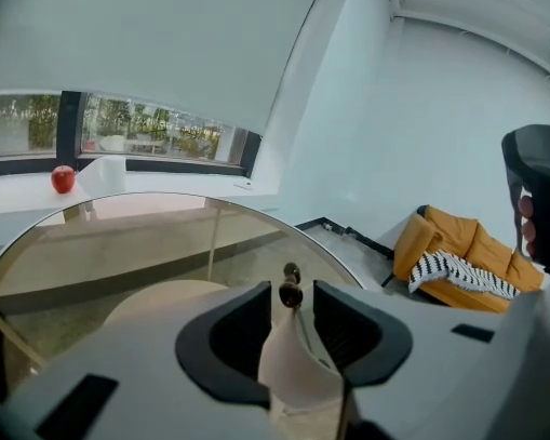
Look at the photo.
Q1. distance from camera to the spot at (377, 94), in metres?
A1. 1.160m

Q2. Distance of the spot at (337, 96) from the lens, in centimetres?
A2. 82.7cm

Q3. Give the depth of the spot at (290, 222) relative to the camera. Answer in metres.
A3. 1.191m

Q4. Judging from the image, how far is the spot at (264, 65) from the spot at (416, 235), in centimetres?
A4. 130.8cm

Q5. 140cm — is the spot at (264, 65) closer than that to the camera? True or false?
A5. true

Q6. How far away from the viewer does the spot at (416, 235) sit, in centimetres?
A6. 80.6cm

